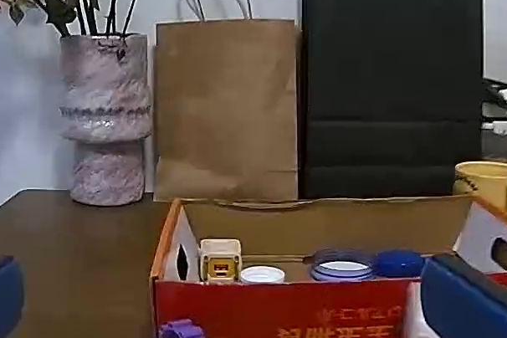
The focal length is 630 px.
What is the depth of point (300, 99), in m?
0.891
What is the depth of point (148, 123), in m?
0.890
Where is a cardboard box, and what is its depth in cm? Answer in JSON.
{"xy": [280, 324], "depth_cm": 42.5}
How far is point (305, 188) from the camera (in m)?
0.866
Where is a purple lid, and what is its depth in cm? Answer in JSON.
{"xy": [183, 331], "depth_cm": 38.7}
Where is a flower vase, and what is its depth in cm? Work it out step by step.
Location: (109, 101)
Edge pixels: (63, 121), (151, 119)
Size in the image = √((151 − 63)² + (121 − 119)²) = 88 px
Real size ≈ 12.4 cm
Distance from the camera = focal length × real size ÷ size in the image = 630 × 12.4 ÷ 88 = 88.8 cm
